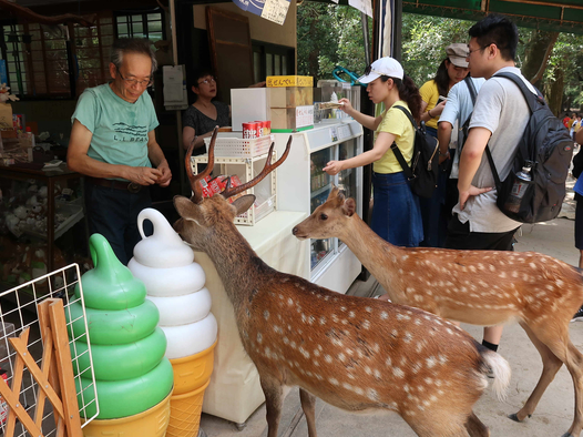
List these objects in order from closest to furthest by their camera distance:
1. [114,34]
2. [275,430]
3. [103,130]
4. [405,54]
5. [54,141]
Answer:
[275,430], [103,130], [54,141], [114,34], [405,54]

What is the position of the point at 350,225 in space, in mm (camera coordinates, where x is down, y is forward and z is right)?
(45, 3035, 359)

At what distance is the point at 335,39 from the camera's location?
15356 millimetres

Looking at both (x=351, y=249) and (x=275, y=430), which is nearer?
(x=275, y=430)

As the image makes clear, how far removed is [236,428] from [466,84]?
9.59ft

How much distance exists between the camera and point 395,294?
290cm

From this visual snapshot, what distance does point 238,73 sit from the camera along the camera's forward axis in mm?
6948

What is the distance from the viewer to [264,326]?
220cm

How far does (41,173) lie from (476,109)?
3.08 meters

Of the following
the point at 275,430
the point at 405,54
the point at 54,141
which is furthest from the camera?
the point at 405,54

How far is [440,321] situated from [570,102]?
3135cm

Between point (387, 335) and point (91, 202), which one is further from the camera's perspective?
point (91, 202)

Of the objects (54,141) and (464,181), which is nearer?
(464,181)

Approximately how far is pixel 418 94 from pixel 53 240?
117 inches

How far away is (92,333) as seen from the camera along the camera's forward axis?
1.85 metres

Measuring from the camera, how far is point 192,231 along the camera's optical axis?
8.17ft

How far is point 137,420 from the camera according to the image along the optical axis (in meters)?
1.91

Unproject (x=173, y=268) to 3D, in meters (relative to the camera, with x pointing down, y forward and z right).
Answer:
(0.24, 2.31, -0.55)

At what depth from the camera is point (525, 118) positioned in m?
2.89

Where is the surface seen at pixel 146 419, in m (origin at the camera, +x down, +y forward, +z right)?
(0.80, 1.94, -0.57)

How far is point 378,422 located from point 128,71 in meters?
2.43

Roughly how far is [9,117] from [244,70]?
134 inches

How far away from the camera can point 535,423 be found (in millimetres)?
2871
